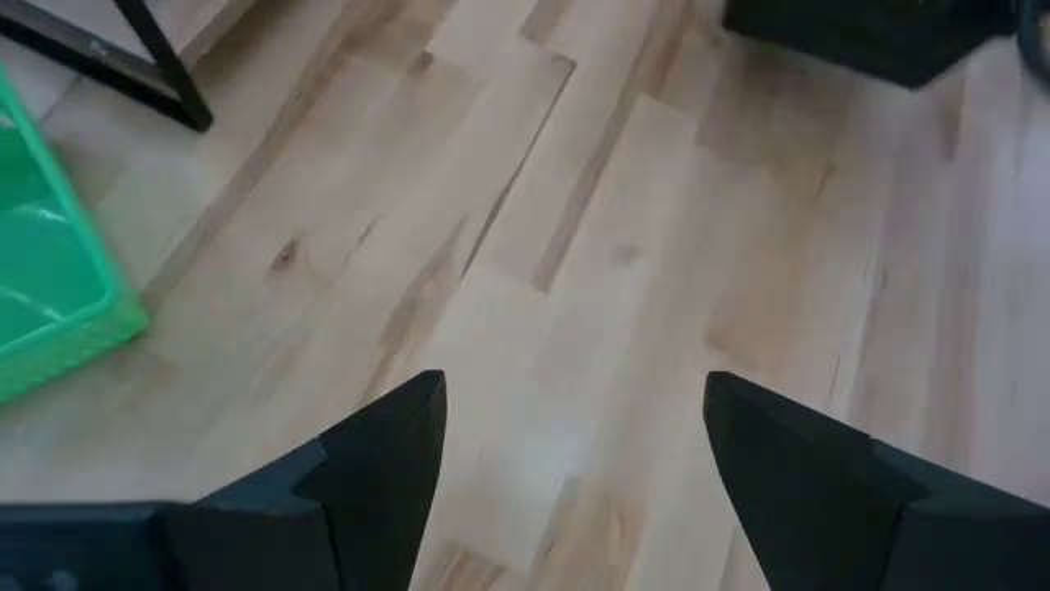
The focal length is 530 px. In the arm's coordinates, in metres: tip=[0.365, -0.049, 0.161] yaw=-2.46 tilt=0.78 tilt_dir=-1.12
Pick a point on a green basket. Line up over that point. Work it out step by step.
Green basket: pixel (53, 278)
Where the gripper would land: (477, 472)
Offset right in the image ≈ -0.211 m
Offset up in the image ≈ 0.087 m
Image right, in the arm's axes = (cos(yaw), sin(yaw)) = (cos(-2.46), sin(-2.46)) = (-0.777, -0.630)
Image up, in the arm's axes = (-sin(yaw), cos(yaw)) = (0.630, -0.777)
Move = offset right × image right + offset up × image up = -0.211 × (-0.777, -0.630) + 0.087 × (0.630, -0.777) = (0.219, 0.065) m
New position = tip + move = (0.365, -0.049) + (0.219, 0.065) = (0.584, 0.016) m
Distance to move = √(0.219² + 0.065²) = 0.228 m
Already lined up (within 0.02 m)? 0.228 ≥ 0.02, so no
